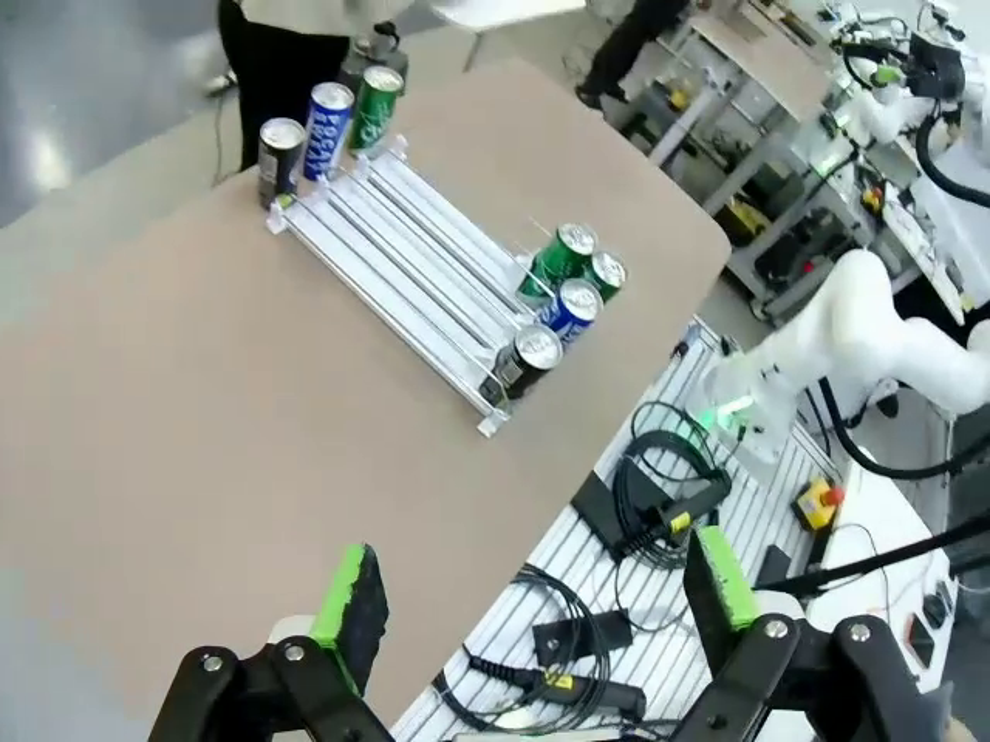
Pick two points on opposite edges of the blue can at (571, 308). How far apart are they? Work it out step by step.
Physical size ≈ 4.9 cm
Opposite edges: (556, 293), (588, 326)
Size in pixels = sqrt((588 - 556)^2 + (326 - 293)^2) = 46 px
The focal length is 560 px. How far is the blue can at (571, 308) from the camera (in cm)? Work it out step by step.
Depth = focal length * physical size / size in pixels = 560 * 4.9 / 46 = 59.7 cm
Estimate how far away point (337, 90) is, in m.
0.61
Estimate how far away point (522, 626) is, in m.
0.71
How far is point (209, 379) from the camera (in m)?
0.54
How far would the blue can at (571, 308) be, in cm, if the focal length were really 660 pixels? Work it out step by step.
Depth = focal length * physical size / size in pixels = 660 * 4.9 / 46 = 70.3 cm
